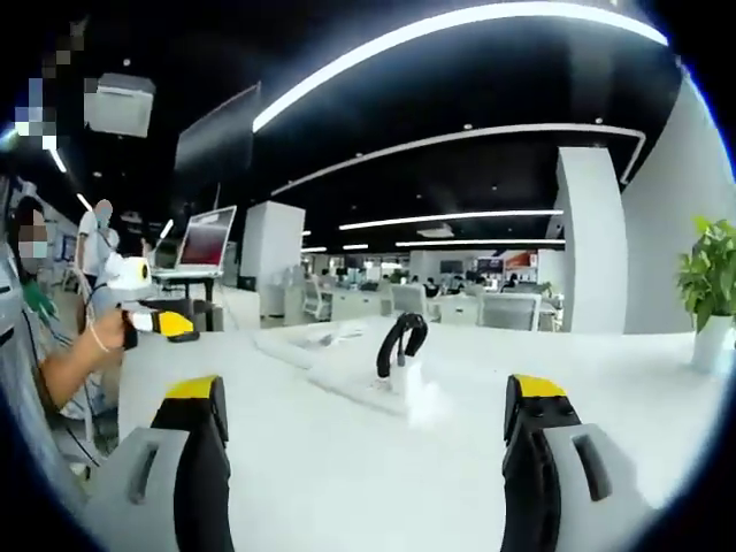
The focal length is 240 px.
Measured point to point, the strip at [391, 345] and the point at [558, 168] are 368 cm apart.
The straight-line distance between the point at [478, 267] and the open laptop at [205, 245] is 505 cm.
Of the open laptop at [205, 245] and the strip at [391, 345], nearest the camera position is the strip.
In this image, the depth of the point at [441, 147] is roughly 298 cm.
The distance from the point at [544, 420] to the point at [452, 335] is 85 cm.
